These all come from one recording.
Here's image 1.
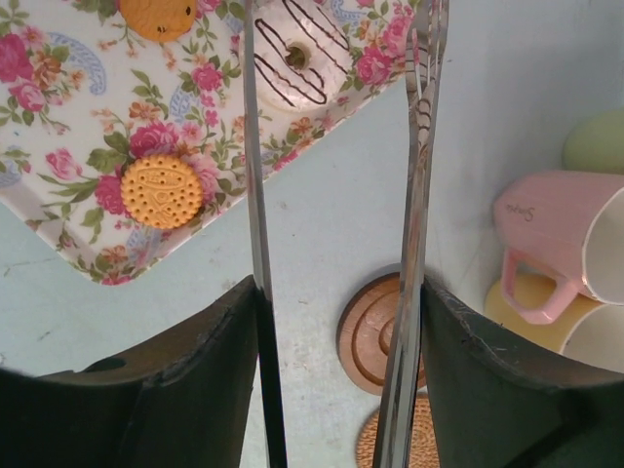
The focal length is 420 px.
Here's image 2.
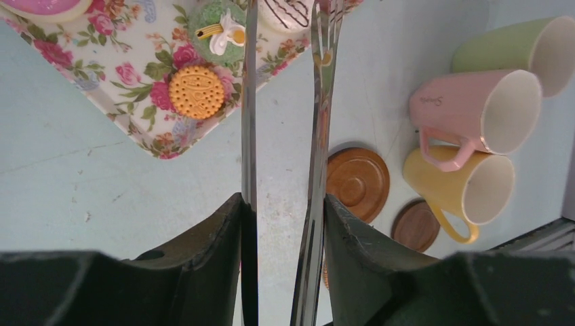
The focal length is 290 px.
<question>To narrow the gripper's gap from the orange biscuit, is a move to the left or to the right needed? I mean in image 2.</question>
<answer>Left</answer>
